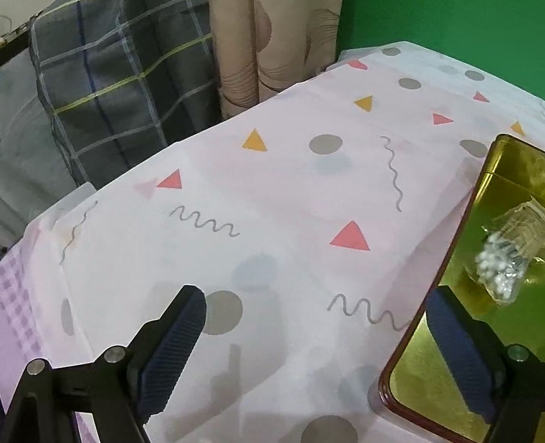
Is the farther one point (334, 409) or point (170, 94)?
point (170, 94)

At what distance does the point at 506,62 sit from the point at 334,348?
0.473 m

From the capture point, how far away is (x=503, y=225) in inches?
6.97

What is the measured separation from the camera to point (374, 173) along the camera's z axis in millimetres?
256

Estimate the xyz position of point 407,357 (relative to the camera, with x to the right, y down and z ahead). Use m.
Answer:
(0.077, 0.082, 0.160)

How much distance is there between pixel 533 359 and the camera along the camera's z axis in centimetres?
5.7

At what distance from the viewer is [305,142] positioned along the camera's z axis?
293 mm

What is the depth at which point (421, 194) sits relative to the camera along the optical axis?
9.24 inches

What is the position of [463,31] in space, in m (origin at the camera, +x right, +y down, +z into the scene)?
(0.295, -0.304, 0.358)

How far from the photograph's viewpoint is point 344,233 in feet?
0.729

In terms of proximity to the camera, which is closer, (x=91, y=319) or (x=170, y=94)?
(x=91, y=319)

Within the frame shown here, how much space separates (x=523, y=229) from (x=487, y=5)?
0.382 metres

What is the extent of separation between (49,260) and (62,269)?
0.081 feet

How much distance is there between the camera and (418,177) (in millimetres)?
246

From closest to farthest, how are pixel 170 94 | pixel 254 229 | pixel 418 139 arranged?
pixel 254 229 < pixel 418 139 < pixel 170 94

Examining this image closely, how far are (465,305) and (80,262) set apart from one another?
299mm

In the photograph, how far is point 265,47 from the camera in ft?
1.294

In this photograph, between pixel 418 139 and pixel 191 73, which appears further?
pixel 191 73

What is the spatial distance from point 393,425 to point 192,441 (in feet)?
0.380

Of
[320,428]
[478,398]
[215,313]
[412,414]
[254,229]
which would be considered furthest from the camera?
[254,229]

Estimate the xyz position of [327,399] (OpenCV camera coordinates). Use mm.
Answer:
(28, 102, 155)

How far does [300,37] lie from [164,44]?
1.084ft

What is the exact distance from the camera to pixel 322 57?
0.524 metres
